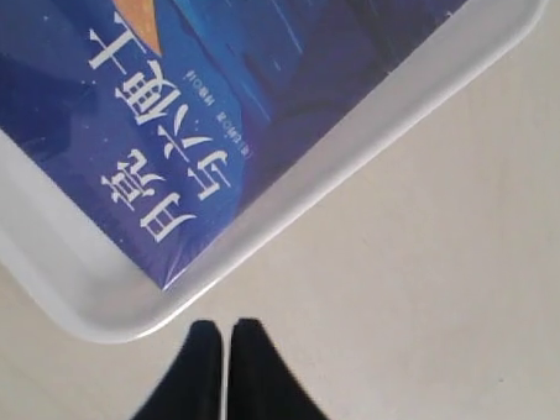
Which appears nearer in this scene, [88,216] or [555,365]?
[88,216]

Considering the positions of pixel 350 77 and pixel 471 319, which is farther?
pixel 471 319

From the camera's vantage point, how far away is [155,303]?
238 millimetres

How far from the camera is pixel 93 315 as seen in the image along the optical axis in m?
0.227

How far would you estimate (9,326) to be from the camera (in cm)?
21.4

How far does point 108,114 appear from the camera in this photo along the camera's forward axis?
0.655ft

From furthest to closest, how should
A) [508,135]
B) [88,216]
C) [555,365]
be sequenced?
[555,365], [508,135], [88,216]

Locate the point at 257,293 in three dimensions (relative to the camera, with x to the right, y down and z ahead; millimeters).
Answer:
(-10, 37, 270)

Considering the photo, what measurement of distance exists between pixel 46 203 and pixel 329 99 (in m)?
0.115

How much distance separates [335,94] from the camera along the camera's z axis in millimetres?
245

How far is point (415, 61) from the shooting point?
276mm

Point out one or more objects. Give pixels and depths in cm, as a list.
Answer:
- tray (93, 303): 22.6 cm
- blue book (209, 69): 21.3 cm

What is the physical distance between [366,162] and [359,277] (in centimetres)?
5.7

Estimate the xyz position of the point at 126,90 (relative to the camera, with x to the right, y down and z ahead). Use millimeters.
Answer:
(-51, -40, 200)

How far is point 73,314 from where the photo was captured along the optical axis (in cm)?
22.2

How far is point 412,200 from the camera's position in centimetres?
30.4

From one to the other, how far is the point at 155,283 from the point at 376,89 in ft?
0.418
